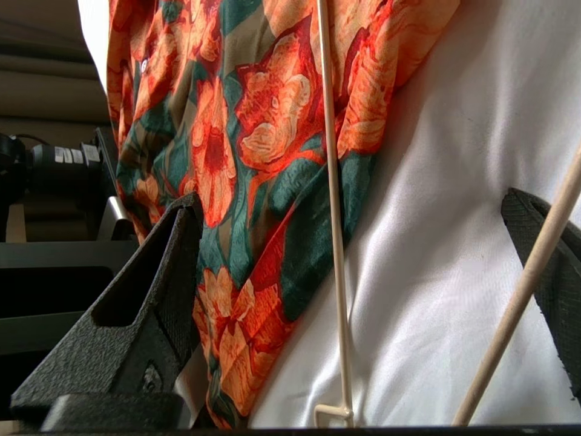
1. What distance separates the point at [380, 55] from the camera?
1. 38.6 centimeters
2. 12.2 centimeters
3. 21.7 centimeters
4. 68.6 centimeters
2.
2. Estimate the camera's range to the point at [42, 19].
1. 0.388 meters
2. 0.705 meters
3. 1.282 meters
3.
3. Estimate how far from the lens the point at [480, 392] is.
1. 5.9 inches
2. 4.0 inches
2.
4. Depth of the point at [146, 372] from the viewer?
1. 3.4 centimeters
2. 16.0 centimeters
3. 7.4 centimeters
3.
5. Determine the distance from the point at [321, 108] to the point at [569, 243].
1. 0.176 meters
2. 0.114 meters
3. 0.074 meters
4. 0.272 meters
2.
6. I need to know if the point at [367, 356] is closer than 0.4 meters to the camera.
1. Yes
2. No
1.
